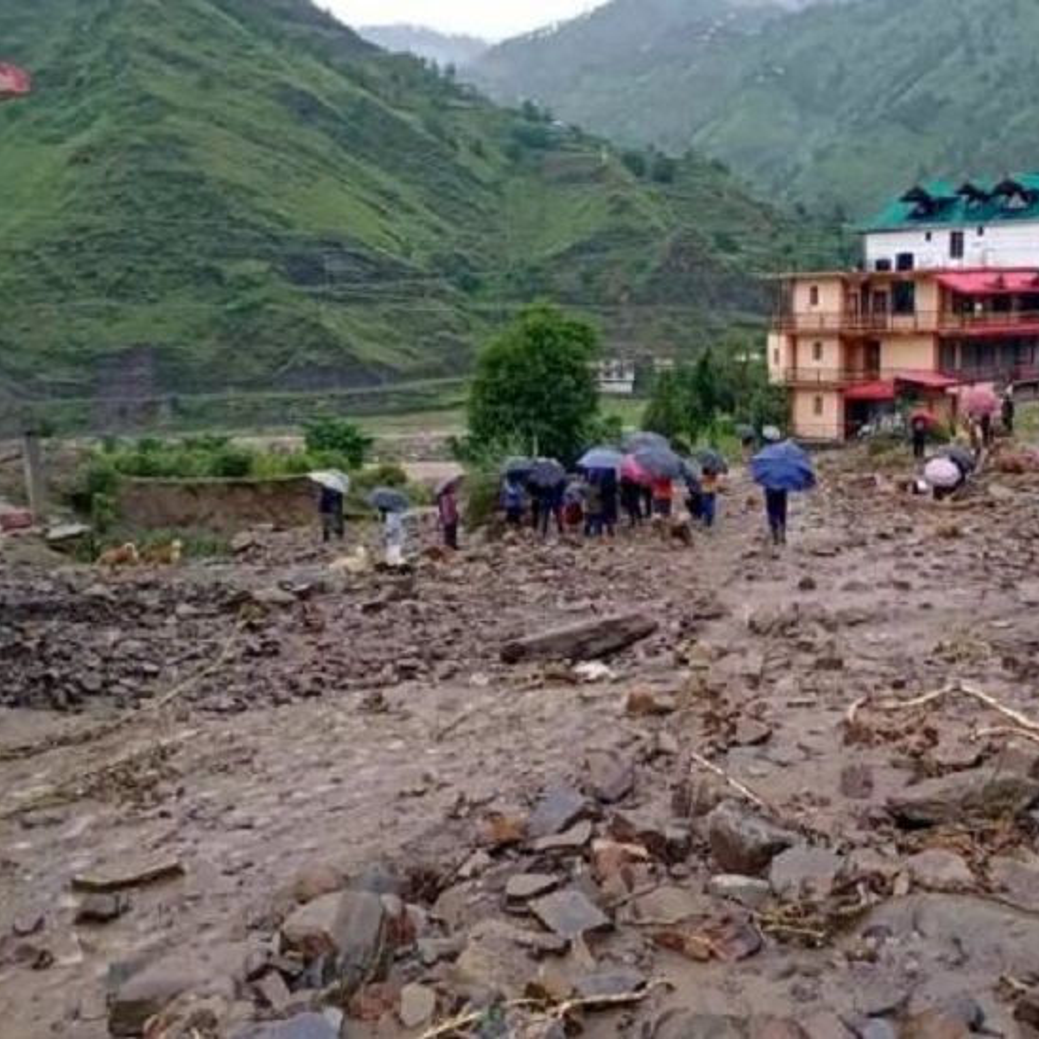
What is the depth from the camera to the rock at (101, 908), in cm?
878.1
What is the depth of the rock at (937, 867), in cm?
750.0
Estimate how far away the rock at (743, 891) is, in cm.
747.3
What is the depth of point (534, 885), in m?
7.734
